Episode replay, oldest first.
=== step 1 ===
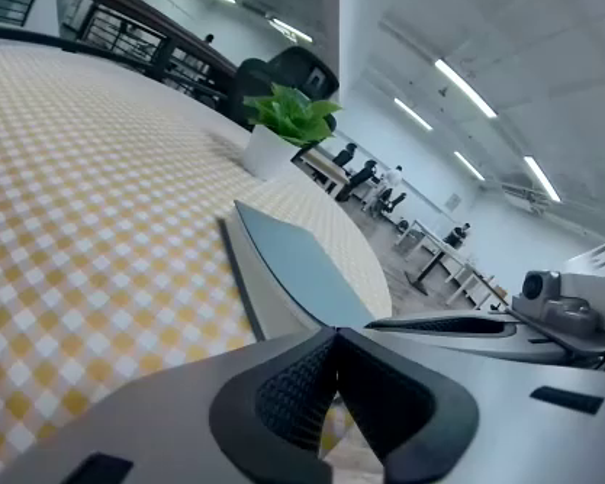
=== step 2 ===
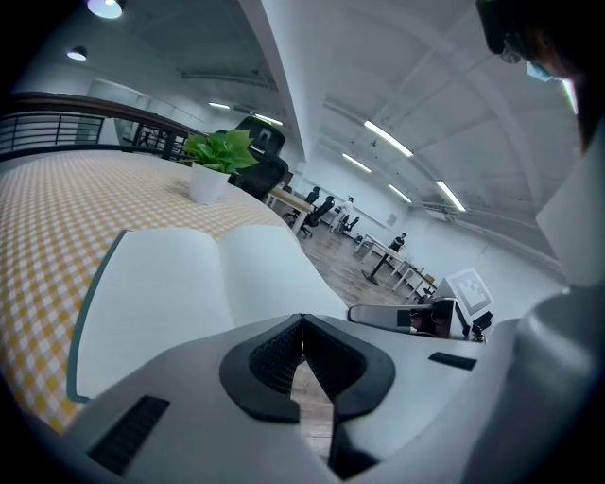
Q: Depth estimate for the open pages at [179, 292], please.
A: Its depth is about 0.11 meters.
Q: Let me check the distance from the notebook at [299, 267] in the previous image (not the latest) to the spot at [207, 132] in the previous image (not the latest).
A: It comes to 0.43 meters.
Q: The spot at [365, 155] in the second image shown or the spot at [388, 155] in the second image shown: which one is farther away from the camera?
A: Farther: the spot at [365, 155] in the second image shown
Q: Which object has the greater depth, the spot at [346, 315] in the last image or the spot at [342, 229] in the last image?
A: The spot at [342, 229] in the last image, by depth.
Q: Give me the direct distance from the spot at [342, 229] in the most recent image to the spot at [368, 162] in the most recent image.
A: Just about 2.80 meters.
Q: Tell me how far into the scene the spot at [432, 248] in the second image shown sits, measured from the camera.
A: The camera is 4.14 meters from the spot at [432, 248] in the second image shown.
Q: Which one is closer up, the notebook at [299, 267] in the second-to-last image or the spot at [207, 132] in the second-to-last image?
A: The notebook at [299, 267] in the second-to-last image is nearer the lens.
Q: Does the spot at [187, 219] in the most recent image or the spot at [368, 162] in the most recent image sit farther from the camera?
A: The spot at [368, 162] in the most recent image is farther.
